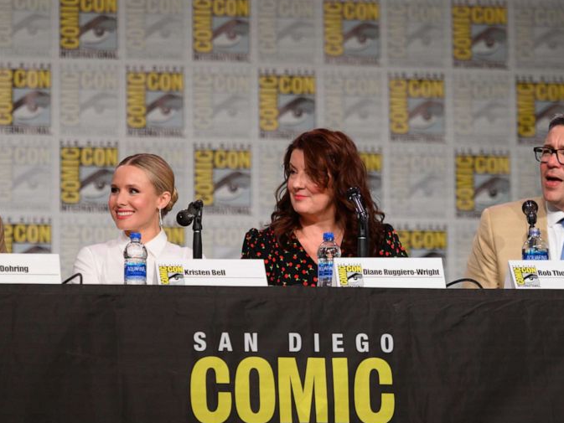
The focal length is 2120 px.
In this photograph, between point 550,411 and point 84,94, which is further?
point 84,94

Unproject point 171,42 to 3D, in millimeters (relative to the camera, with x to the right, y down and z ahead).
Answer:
(-528, -809, 10113)

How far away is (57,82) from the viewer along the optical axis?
390 inches

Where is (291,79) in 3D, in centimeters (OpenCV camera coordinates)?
(4, -64, 1024)

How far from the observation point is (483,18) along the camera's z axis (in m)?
10.6

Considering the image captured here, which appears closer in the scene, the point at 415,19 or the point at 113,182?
the point at 113,182

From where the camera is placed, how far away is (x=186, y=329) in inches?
201

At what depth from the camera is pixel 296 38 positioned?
33.8 ft

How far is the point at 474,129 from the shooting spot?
34.3 ft

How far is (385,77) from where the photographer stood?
34.1 feet

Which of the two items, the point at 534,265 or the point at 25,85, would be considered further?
the point at 25,85

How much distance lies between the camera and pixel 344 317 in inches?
205

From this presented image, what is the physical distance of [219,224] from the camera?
396 inches

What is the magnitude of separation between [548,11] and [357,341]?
18.9 feet

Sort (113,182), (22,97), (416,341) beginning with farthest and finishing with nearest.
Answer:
(22,97) → (113,182) → (416,341)

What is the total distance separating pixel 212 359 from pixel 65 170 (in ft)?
15.9

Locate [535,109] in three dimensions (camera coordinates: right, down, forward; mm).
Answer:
(1258, -508, 10561)

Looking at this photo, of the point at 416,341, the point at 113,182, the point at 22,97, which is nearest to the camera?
the point at 416,341

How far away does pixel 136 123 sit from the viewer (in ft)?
32.8

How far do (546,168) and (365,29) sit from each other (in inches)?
119

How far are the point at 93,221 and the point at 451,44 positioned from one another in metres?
2.04

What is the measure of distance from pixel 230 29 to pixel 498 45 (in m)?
1.38

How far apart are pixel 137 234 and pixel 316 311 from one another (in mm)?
1184
